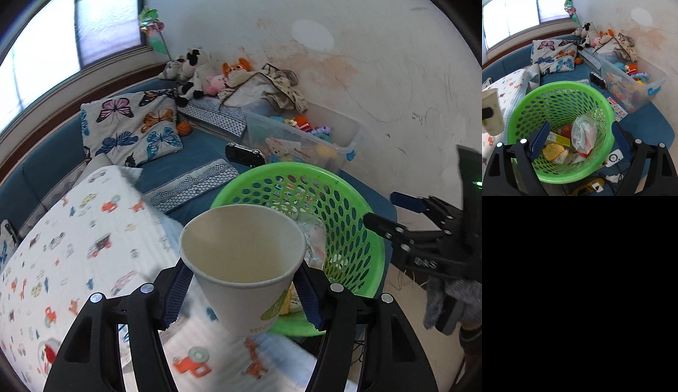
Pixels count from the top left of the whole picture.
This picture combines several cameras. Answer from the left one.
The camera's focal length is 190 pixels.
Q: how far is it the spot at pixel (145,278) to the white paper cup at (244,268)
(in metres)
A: About 0.148 metres
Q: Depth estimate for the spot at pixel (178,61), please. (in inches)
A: About 36.2 inches
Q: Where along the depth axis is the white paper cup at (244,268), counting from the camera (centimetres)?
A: About 12.7 centimetres
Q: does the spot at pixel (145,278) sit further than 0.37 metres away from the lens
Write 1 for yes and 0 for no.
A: 0
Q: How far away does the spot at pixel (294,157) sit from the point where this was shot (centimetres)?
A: About 62.9 centimetres
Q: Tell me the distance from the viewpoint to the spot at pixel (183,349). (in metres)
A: About 0.146 metres
